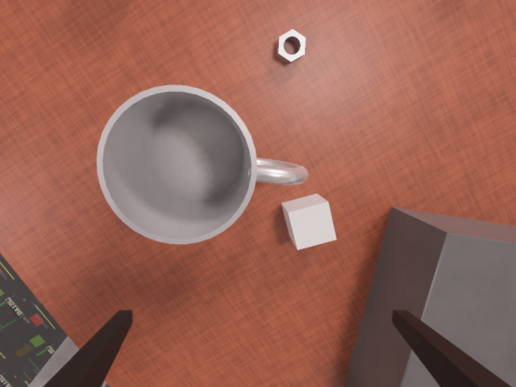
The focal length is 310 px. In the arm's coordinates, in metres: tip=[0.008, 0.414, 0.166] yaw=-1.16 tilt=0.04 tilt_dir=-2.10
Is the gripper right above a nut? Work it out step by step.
Nut: at (295, 39)
Going straight down, the gripper lands at: (243, 211)
Offset right in the image ≈ 0.038 m
Offset up in the image ≈ 0.134 m
Image right, in the arm's axes = (cos(yaw), sin(yaw)) = (cos(-1.16), sin(-1.16)) = (0.399, -0.917)
Image up, in the arm's axes = (-sin(yaw), cos(yaw)) = (0.917, 0.399)
Move = offset right × image right + offset up × image up = 0.038 × (0.399, -0.917) + 0.134 × (0.917, 0.399) = (0.138, 0.019) m
New position = tip + move = (0.008, 0.414) + (0.138, 0.019) = (0.146, 0.433) m
Distance to move = √(0.138² + 0.019²) = 0.139 m
Lined up (within 0.02 m)? 0.139 ≥ 0.02, so no
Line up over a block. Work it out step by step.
Block: at (309, 221)
Going straight down, the gripper lands at: (243, 211)
Offset right in the image ≈ 0.048 m
Offset up in the image ≈ 0.001 m
Image right, in the arm's axes = (cos(yaw), sin(yaw)) = (cos(-1.16), sin(-1.16)) = (0.399, -0.917)
Image up, in the arm's axes = (-sin(yaw), cos(yaw)) = (0.917, 0.399)
Move = offset right × image right + offset up × image up = 0.048 × (0.399, -0.917) + 0.001 × (0.917, 0.399) = (0.020, -0.044) m
New position = tip + move = (0.008, 0.414) + (0.020, -0.044) = (0.028, 0.370) m
Distance to move = √(0.020² + (-0.044)²) = 0.048 m
Lined up already (within 0.02 m)? 0.048 ≥ 0.02, so no
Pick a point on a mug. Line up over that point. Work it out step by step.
Mug: at (182, 164)
Going straight down, the gripper lands at: (243, 211)
Offset right in the image ≈ -0.049 m
Offset up in the image ≈ 0.040 m
Image right, in the arm's axes = (cos(yaw), sin(yaw)) = (cos(-1.16), sin(-1.16)) = (0.399, -0.917)
Image up, in the arm's axes = (-sin(yaw), cos(yaw)) = (0.917, 0.399)
Move = offset right × image right + offset up × image up = -0.049 × (0.399, -0.917) + 0.040 × (0.917, 0.399) = (0.017, 0.061) m
New position = tip + move = (0.008, 0.414) + (0.017, 0.061) = (0.025, 0.475) m
Distance to move = √(0.017² + 0.061²) = 0.063 m
Lined up already (within 0.02 m)? 0.063 ≥ 0.02, so no
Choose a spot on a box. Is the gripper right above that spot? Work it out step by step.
Box: at (472, 301)
Going straight down, the gripper lands at: (243, 211)
Offset right in the image ≈ 0.148 m
Offset up in the image ≈ -0.043 m
Image right, in the arm's axes = (cos(yaw), sin(yaw)) = (cos(-1.16), sin(-1.16)) = (0.399, -0.917)
Image up, in the arm's axes = (-sin(yaw), cos(yaw)) = (0.917, 0.399)
Move = offset right × image right + offset up × image up = 0.148 × (0.399, -0.917) + (-0.043) × (0.917, 0.399) = (0.020, -0.153) m
New position = tip + move = (0.008, 0.414) + (0.020, -0.153) = (0.028, 0.261) m
Distance to move = √(0.020² + (-0.153)²) = 0.154 m
Lined up (within 0.02 m)? 0.154 ≥ 0.02, so no
